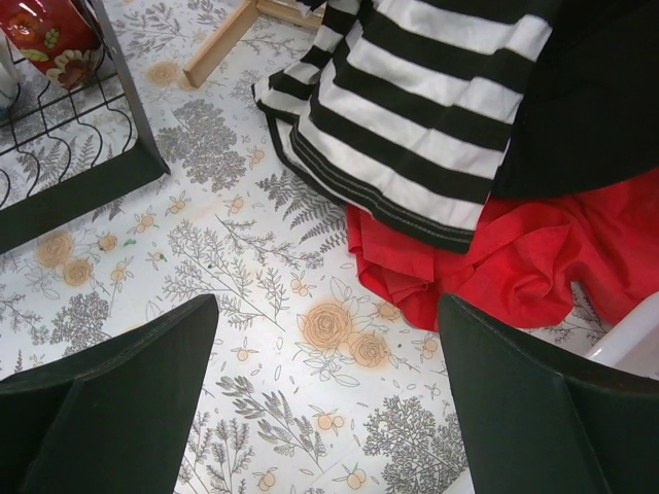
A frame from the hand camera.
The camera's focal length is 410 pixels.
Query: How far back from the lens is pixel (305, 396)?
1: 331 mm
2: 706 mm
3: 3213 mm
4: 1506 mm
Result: 1
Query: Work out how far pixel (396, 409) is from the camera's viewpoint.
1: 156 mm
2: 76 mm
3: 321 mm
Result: 3
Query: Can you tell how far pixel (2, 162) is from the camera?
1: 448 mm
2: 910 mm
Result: 1
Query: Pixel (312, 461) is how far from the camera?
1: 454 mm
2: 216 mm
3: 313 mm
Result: 3
